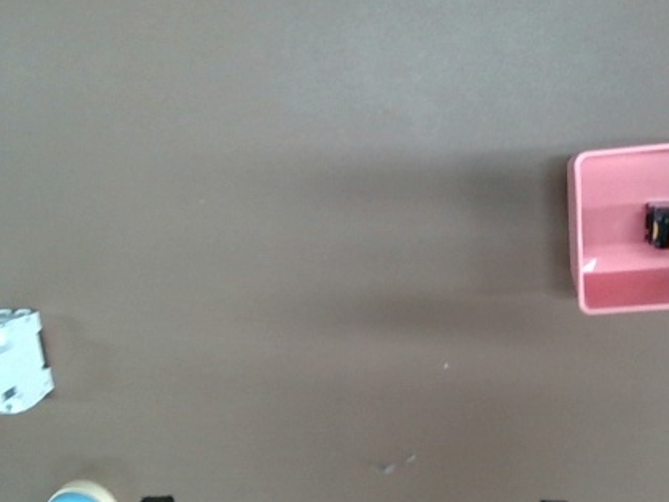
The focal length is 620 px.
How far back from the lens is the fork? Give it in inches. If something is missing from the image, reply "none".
none
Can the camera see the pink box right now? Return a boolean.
True
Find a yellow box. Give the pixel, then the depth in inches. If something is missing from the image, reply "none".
none
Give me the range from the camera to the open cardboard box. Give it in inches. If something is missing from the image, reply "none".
none
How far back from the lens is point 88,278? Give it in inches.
21 inches
